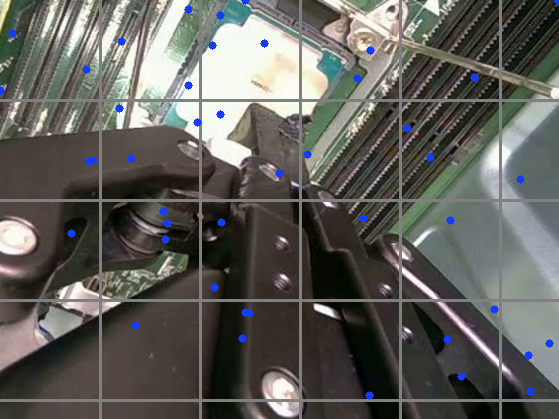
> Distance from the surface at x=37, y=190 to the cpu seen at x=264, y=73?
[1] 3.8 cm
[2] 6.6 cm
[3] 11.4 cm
[3]
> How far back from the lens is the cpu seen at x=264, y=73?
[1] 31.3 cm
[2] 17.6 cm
[2]
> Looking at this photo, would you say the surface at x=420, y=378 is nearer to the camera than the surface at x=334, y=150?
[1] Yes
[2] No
[1]
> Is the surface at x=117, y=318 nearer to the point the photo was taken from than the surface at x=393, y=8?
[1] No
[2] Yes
[2]
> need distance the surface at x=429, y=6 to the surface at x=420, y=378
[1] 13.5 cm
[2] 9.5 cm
[1]
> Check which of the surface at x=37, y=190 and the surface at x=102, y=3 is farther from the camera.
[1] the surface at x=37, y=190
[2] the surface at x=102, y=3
[2]
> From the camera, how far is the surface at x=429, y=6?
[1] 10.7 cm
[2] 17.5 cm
[2]
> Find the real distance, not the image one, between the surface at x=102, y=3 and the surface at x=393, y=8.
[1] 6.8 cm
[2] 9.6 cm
[2]
